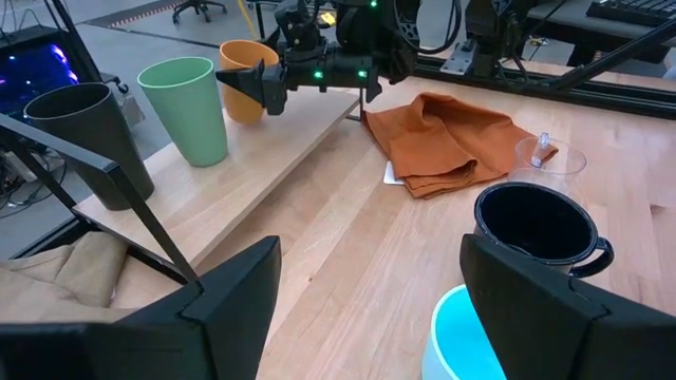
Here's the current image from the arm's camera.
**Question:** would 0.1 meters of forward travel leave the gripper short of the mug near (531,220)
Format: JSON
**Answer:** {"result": true}

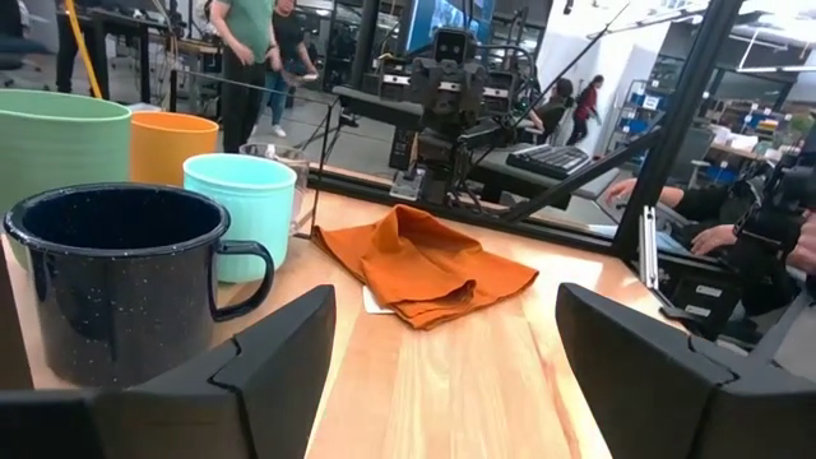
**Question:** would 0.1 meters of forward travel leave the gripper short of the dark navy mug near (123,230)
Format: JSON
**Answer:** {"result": true}

